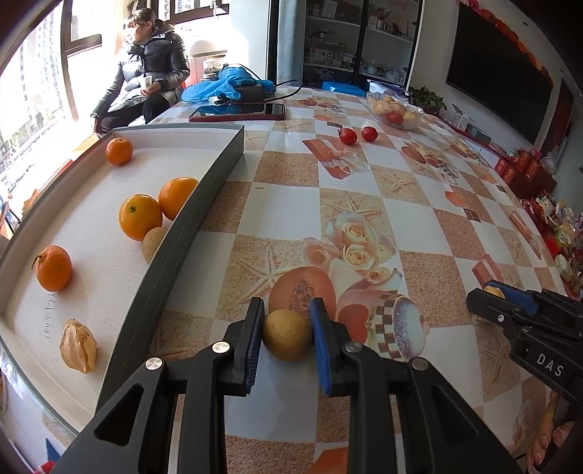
Operator: Say the depth of the table at (x=284, y=175).
Robot: Maybe 21 cm.
Operator: Please report the distance between the lens and point (x=96, y=280).
Robot: About 12 cm.
Operator: For this image, determine the depth of point (x=226, y=224).
Robot: 17 cm or so.
Operator: Who's closer to the camera, point (x=254, y=137) or point (x=249, y=170)?
Robot: The closer one is point (x=249, y=170).
Operator: Roughly how much farther back than point (x=226, y=251) is point (x=277, y=135)?
Robot: It's 12 cm farther away.
Operator: Along the viewing direction, how far away is point (x=441, y=127)?
Robot: The depth is 43 cm.
Operator: Not the pixel distance, the real one: how far is point (x=96, y=280) from the table at (x=284, y=175)?
Robot: approx 19 cm
